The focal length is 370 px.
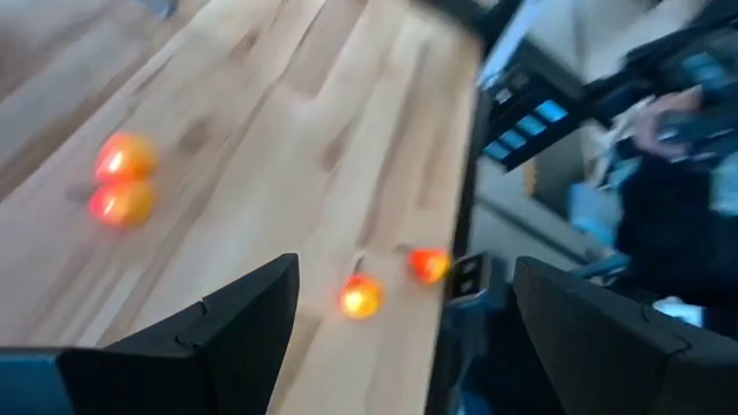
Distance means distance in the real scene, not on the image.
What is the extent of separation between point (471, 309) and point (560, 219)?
83.16 inches

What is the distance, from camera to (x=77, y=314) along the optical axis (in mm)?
218

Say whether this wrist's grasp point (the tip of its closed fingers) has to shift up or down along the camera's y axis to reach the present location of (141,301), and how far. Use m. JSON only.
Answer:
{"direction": "down", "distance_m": 0.039}

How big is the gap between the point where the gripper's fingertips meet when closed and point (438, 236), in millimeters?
280

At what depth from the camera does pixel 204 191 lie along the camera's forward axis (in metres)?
0.285

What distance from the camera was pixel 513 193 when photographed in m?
2.045

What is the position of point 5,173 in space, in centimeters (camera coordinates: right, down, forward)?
(-22.6, -2.2, 22.8)

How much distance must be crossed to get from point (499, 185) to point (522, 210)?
189 mm

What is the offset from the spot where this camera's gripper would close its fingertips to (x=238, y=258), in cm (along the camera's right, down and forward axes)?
(-10.9, 1.7, 16.7)

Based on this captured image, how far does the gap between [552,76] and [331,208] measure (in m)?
0.512

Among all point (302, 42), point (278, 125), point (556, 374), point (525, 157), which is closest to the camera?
point (556, 374)

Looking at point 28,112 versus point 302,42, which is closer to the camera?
point 28,112

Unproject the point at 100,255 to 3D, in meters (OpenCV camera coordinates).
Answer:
(-0.172, 0.029, 0.235)

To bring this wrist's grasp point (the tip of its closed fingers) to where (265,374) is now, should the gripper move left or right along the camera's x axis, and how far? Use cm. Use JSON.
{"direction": "left", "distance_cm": 3.4}

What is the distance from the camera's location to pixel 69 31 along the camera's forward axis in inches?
11.13

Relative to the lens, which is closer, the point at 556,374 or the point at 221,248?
the point at 556,374

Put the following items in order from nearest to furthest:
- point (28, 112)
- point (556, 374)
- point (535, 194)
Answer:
point (556, 374), point (28, 112), point (535, 194)

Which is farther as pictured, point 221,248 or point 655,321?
point 221,248

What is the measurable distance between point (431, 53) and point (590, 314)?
50.7cm

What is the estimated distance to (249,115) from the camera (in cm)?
33.2

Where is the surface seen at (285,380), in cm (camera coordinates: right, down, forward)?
(-6.0, 11.9, 25.8)

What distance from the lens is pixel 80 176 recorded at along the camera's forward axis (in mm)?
247

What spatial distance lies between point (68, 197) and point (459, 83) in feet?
1.501

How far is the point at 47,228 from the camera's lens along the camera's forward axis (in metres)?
0.227

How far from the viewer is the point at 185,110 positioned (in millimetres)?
304

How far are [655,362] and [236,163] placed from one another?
30.1 centimetres

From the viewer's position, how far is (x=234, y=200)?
0.963 ft
